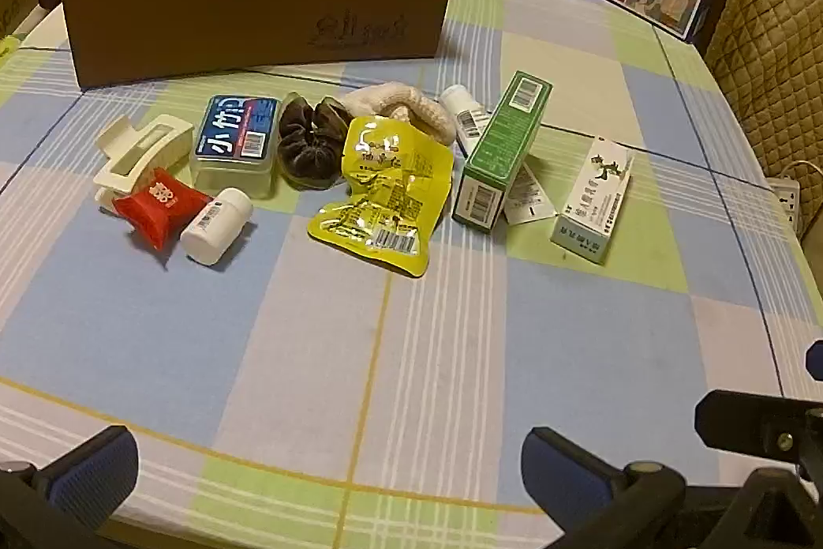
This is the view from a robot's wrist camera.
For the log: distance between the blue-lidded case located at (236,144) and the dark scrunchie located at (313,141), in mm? I get 54 millimeters.
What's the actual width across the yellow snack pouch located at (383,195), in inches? I'd put it at 2.9 inches.
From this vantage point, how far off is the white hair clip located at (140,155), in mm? Roughly 393 millimeters.
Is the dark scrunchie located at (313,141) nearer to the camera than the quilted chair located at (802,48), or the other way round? The nearer one is the dark scrunchie.
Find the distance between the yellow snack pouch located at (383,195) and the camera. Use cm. Roughly 38.2 centimeters.
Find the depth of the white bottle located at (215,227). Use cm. Estimated at 34.4 centimeters.
